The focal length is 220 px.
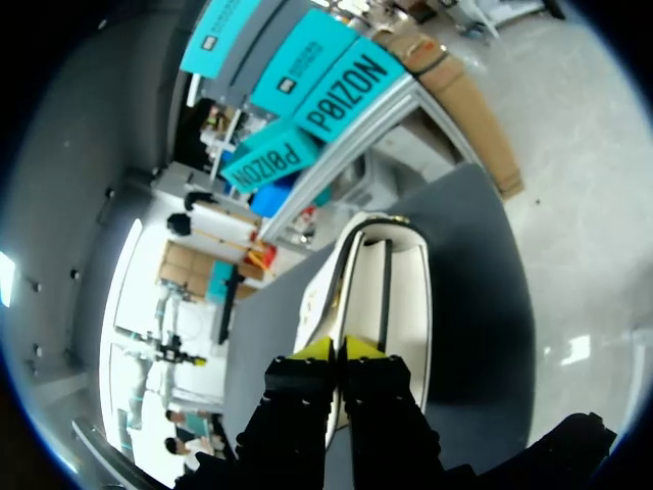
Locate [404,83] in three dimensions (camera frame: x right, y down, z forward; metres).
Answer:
(0.171, -0.435, 0.406)

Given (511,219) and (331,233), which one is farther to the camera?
(331,233)

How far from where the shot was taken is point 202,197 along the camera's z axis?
9.898 ft

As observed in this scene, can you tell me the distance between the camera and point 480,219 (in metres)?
0.169

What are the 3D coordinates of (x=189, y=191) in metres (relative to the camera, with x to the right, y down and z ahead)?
(-2.645, -1.120, 3.104)

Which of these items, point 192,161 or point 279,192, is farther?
point 192,161

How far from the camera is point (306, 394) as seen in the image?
0.066 meters

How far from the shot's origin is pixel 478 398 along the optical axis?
0.374 feet

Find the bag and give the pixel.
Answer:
(406, 296)

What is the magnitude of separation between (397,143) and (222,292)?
1636 mm

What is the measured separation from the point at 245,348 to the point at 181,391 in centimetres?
194.2

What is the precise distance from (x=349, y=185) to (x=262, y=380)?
1018mm

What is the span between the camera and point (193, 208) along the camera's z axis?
304.5 cm

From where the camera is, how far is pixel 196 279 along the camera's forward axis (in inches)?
115.75

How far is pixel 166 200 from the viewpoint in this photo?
2957 mm

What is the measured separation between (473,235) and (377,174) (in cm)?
101.1

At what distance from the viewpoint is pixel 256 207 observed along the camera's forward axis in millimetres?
890

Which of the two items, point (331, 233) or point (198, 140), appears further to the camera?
point (198, 140)
